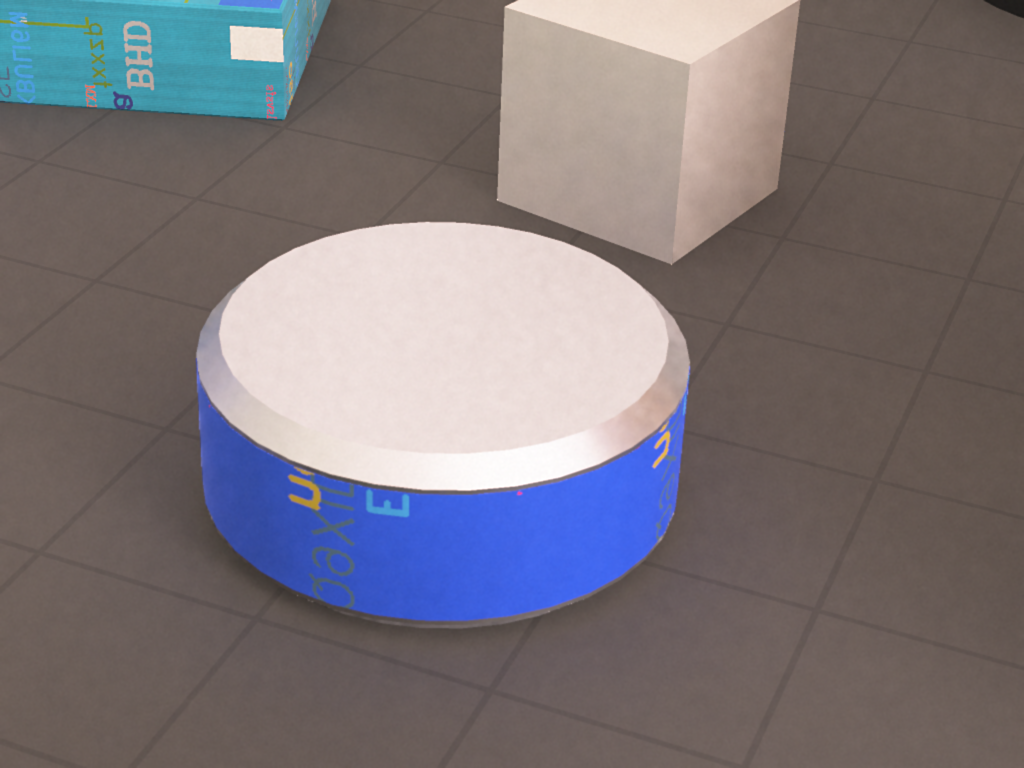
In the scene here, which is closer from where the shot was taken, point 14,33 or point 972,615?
point 972,615

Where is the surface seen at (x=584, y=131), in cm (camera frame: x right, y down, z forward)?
(1.6, -5.5, 43.8)

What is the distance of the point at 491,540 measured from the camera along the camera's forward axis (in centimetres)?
31.8

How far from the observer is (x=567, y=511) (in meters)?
0.321

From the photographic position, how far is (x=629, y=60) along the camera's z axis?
0.423 meters

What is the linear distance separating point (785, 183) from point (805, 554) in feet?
0.477

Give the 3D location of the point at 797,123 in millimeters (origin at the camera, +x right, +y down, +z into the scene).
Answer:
(72, -65, 504)

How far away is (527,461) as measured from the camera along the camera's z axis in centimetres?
31.5

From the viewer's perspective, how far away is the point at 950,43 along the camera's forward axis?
0.552 meters

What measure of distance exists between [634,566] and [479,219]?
0.135 meters

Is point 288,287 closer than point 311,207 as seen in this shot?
Yes

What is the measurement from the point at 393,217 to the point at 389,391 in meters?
0.132

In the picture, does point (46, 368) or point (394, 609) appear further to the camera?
point (46, 368)

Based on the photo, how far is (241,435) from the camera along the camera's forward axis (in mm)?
324

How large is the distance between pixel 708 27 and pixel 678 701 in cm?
17.0

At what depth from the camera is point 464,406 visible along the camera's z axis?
1.065ft

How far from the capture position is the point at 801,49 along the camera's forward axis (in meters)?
0.544

